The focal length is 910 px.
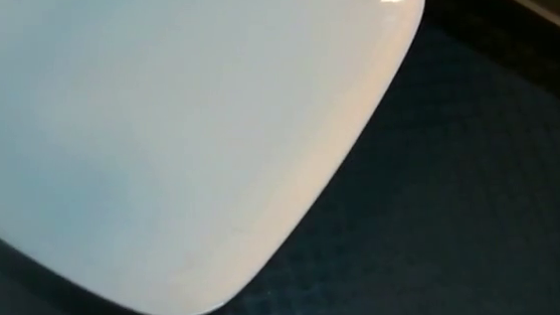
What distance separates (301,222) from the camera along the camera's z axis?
42.6 centimetres

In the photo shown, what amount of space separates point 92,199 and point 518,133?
21.4cm

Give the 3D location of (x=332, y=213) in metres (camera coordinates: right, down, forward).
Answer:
(0.024, 0.026, 0.432)

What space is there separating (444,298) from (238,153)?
0.114 meters

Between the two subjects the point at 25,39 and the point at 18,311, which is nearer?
the point at 18,311

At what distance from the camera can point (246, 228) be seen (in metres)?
0.404

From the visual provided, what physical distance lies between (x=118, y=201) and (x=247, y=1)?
0.128 metres

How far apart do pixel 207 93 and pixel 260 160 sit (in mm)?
44

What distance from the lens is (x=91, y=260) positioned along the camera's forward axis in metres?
0.388

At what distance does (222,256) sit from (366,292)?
2.76 inches

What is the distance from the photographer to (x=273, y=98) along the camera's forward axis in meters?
0.442

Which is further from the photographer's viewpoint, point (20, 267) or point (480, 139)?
point (480, 139)

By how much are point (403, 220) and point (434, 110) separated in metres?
0.064

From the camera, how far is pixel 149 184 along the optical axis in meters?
0.412

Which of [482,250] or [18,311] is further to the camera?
[482,250]

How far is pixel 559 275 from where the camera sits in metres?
0.443

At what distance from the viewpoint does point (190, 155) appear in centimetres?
42.3

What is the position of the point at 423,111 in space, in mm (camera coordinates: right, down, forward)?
(71, -23, 466)

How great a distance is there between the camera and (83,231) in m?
0.395

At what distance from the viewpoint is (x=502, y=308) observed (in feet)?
1.410

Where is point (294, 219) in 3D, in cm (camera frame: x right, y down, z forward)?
(0.6, 2.7, 40.4)
